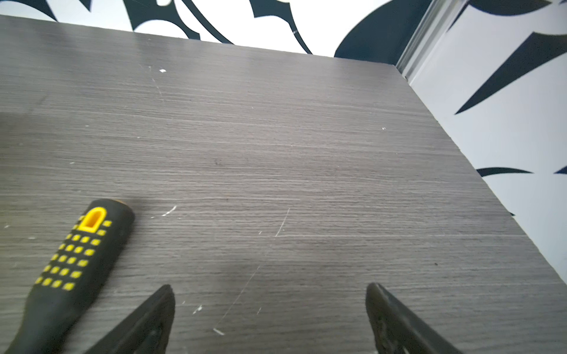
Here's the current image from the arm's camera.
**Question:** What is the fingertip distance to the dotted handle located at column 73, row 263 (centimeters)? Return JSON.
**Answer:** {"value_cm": 11.6}

